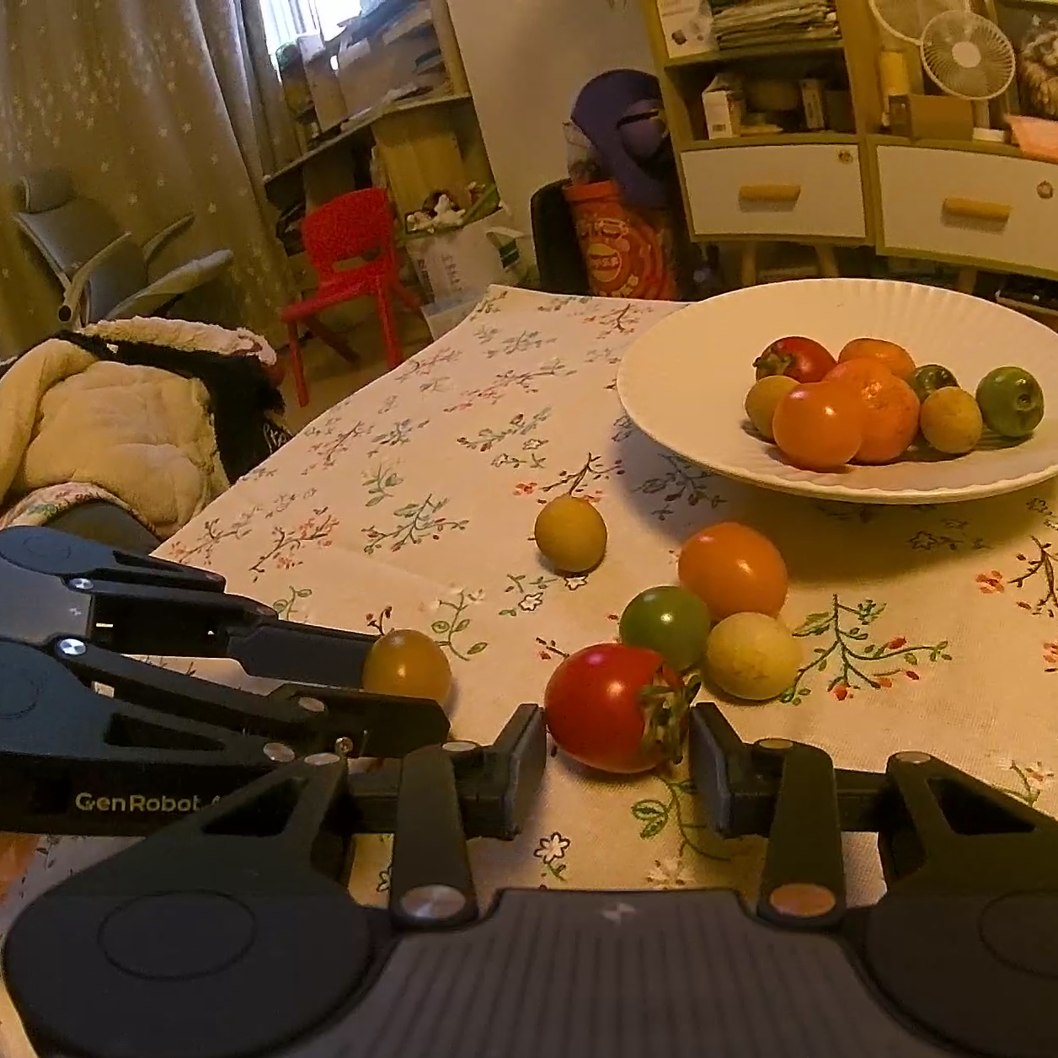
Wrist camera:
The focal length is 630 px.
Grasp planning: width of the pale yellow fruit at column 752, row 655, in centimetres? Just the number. 2.7
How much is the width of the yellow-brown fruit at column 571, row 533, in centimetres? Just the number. 2.7
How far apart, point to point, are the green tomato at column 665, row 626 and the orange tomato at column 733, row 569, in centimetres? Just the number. 2.7
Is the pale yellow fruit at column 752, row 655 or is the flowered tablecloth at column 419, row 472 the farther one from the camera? flowered tablecloth
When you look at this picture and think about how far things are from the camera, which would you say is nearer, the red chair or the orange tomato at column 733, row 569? orange tomato
